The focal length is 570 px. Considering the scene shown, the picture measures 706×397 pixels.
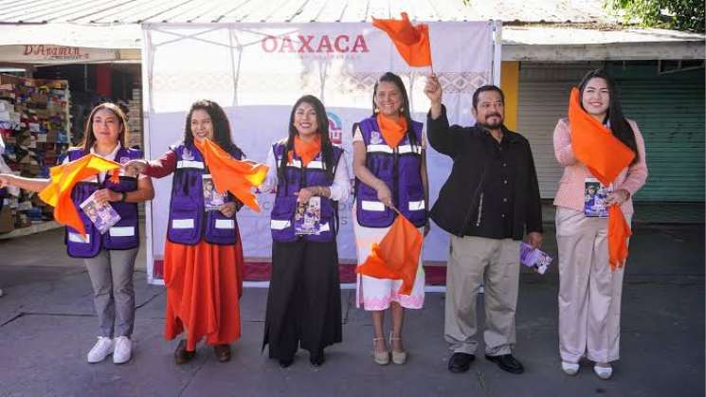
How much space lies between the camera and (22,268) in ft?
20.8

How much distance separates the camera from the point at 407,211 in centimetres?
356

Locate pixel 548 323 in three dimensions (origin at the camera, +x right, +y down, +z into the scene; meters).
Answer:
(1.59, 1.02, 4.61)

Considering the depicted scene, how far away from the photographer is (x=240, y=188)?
347 cm

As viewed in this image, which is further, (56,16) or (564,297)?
(56,16)

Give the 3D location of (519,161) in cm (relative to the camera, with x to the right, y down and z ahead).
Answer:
(104, -23, 355)

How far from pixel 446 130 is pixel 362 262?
0.98m

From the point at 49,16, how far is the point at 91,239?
12.5ft

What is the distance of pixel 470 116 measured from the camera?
17.0ft

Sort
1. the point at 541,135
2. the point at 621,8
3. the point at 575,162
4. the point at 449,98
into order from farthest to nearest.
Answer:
the point at 541,135
the point at 621,8
the point at 449,98
the point at 575,162

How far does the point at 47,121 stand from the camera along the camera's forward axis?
8.67 metres

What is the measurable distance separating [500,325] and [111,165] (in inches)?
104

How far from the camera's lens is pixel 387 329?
4.43 metres

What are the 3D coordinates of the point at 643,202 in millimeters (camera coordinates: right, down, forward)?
(5542, 72, 10805)

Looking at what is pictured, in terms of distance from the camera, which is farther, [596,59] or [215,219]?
[596,59]

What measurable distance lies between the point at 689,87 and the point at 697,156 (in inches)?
51.3

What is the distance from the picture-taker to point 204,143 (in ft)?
11.4

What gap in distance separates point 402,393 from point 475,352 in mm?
724

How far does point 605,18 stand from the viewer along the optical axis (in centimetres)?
777

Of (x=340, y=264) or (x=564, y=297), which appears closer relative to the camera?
(x=564, y=297)

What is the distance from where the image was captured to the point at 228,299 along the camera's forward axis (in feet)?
12.2

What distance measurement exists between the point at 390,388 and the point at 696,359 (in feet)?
6.99

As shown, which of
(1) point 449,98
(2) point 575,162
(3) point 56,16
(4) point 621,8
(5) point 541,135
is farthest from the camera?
(5) point 541,135
